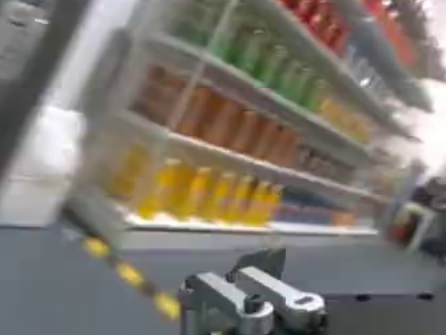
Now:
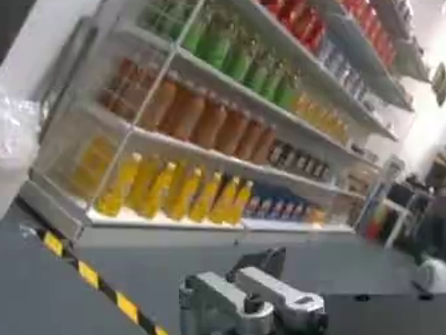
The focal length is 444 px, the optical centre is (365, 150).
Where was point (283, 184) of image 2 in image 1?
[310, 188]
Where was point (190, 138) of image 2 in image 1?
[221, 142]
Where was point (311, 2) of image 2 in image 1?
[333, 5]
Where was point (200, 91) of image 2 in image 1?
[230, 96]
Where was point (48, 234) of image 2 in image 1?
[91, 236]
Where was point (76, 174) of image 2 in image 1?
[116, 179]
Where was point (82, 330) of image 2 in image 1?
[129, 325]
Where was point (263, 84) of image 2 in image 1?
[289, 88]
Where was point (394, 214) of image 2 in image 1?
[418, 216]
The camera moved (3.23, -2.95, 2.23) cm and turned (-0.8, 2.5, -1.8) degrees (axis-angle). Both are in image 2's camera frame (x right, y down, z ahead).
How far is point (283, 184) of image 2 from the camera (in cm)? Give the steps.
In image 1: (310, 188)
Lens distortion: small
With the camera's turn undone = (310, 188) rotated by (0.8, -2.5, 1.8) degrees = (289, 180)
Shift in x = 289 - 283 = 6 px, too small to triangulate
Depth ≈ 288.3 cm
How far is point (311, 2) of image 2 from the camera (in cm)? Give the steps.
In image 1: (333, 5)
Lens distortion: small
With the camera's turn undone = (333, 5) rotated by (0.8, -2.5, 1.8) degrees = (318, -4)
Shift in x = 318 - 311 = 7 px, too small to triangulate
Depth ≈ 217.9 cm
